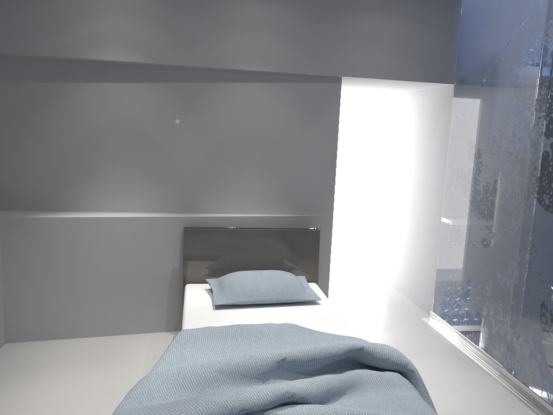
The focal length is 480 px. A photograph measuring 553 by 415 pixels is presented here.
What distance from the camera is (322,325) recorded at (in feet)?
9.38

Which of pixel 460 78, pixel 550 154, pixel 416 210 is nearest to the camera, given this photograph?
pixel 550 154

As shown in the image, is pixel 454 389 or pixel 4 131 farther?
pixel 4 131

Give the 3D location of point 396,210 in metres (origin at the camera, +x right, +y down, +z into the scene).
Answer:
(1.25, 0.03, 5.01)

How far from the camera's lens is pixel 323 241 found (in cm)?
392

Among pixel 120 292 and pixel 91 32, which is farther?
pixel 120 292

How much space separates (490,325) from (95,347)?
2.77 m

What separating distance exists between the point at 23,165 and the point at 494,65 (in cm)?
343

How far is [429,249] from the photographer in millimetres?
4294

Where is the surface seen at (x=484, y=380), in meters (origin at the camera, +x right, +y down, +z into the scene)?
(1.37, 1.14, 3.15)

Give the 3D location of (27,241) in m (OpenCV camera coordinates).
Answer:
(-1.72, 0.23, 3.31)

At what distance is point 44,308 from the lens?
3407mm

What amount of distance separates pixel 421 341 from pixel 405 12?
8.39ft

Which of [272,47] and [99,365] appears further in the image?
[272,47]

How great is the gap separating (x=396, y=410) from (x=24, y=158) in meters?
3.03

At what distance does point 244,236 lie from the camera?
3.59 meters

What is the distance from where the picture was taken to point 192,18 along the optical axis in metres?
3.43

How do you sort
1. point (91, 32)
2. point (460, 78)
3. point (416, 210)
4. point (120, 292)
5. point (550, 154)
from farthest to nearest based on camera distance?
1. point (416, 210)
2. point (460, 78)
3. point (120, 292)
4. point (91, 32)
5. point (550, 154)

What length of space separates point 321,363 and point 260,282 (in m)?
1.10

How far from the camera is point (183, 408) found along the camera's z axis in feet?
5.53

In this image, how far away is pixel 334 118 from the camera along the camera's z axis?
3786 millimetres

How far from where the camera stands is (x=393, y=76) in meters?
3.79

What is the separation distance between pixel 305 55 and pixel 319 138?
25.2 inches
